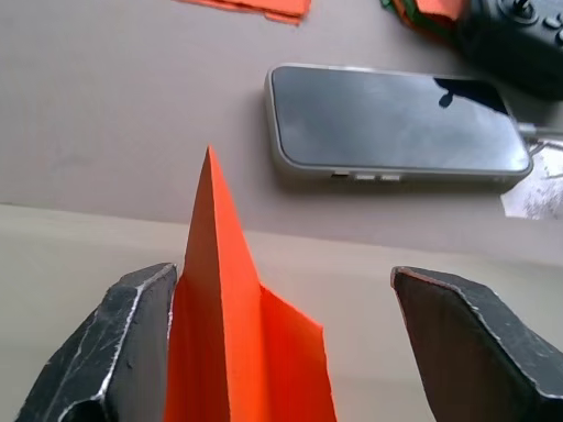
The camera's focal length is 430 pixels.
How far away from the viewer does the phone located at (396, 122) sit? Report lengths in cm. The camera is 21 centimeters from the phone located at (396, 122).
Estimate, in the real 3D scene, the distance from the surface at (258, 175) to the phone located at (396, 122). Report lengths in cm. The distance is about 7 centimeters.
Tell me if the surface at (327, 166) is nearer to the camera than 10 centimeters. No.
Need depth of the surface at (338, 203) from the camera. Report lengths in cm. Estimated at 20 centimeters.
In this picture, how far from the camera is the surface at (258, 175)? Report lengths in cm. It's 20 centimeters away.
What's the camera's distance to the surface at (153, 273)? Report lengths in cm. It's 9 centimeters away.
